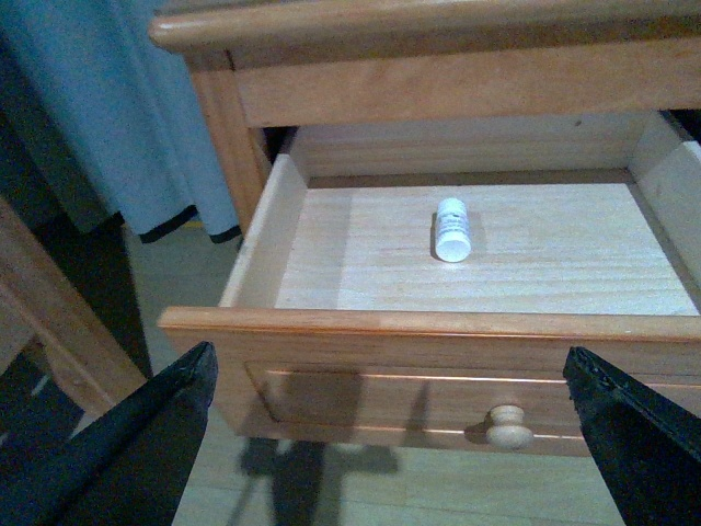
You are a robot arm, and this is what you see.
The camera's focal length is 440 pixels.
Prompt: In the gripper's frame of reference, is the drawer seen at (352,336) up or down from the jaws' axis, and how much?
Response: Down by 66 mm.

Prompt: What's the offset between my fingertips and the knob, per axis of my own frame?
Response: Right by 78 mm, down by 129 mm and forward by 85 mm.

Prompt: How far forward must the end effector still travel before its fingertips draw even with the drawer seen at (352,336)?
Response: Approximately 91 mm.

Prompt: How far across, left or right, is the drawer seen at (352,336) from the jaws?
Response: Left by 8 mm.

